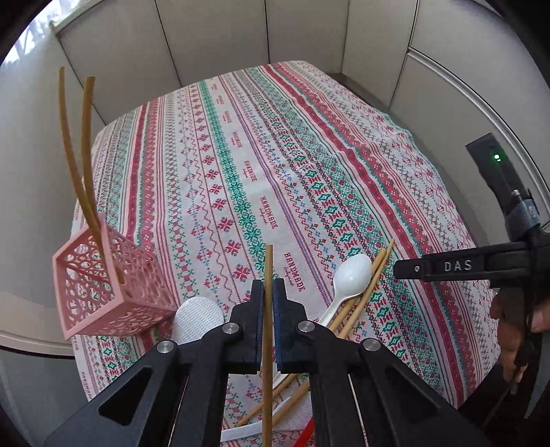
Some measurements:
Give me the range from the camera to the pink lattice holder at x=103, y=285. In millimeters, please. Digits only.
171

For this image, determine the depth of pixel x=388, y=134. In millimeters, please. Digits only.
289

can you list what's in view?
a pink perforated holder, wooden chopsticks, white spoons, a patterned cloth, a black gripper, another black device on the right and part of a hand.

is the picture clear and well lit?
yes, it's evenly lit and mostly sharp.

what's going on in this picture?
a black gripper reaches over a patterned cloth with chopsticks and white spoons lying on it, next to a pink holder with chopsticks standing in it.

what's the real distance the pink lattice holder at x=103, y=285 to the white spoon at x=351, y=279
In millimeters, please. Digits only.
257

